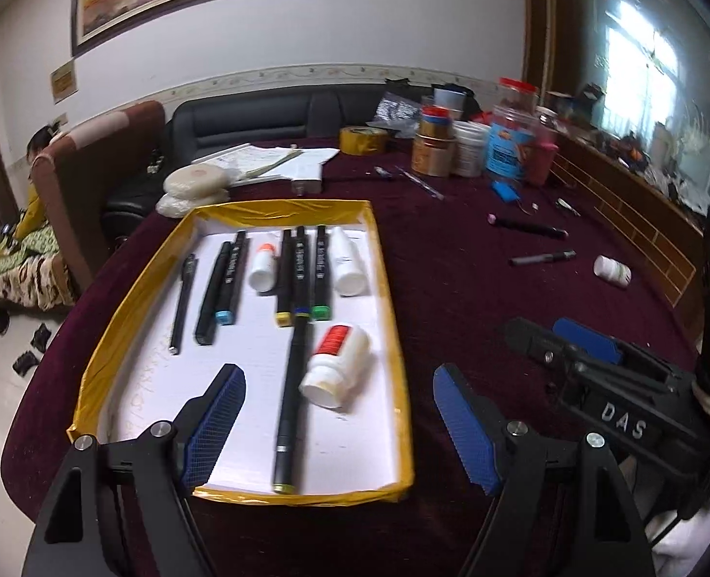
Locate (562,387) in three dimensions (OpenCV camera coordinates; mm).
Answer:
(73, 34, 82)

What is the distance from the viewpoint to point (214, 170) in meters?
0.429

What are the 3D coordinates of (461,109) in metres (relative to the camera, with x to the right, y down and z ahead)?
(0.250, -0.407, 0.567)

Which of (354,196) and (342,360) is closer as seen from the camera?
(342,360)

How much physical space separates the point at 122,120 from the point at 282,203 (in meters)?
1.449

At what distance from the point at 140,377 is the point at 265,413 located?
116mm

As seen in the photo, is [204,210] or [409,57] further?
[409,57]

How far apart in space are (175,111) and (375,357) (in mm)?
1809

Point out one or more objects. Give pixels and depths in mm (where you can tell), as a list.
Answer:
- red-labelled white bottle (337, 363): 187 mm
- yellow-edged tray (387, 359)
- long black pen (292, 406): 186 mm

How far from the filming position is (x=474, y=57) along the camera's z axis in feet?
4.332

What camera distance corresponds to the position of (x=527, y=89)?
409 mm

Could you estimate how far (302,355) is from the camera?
22.0 cm

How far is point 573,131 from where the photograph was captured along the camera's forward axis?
0.968 metres

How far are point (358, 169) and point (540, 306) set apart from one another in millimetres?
408

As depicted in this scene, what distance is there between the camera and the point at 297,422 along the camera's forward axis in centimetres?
18.1

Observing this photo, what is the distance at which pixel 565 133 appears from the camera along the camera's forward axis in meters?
1.010

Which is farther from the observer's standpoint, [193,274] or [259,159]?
[259,159]

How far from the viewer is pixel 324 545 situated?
0.407 feet
